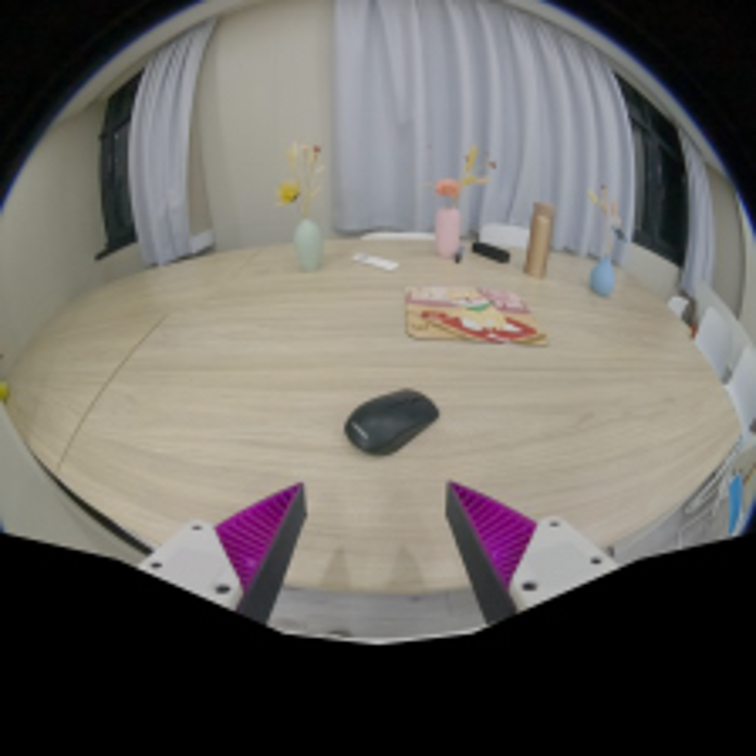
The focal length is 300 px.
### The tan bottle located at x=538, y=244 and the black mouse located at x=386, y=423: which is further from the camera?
The tan bottle

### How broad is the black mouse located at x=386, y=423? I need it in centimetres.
5.4 cm

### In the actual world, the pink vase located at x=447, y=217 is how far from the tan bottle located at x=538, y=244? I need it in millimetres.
257 mm

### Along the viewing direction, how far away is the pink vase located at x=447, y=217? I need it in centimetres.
69.3 cm

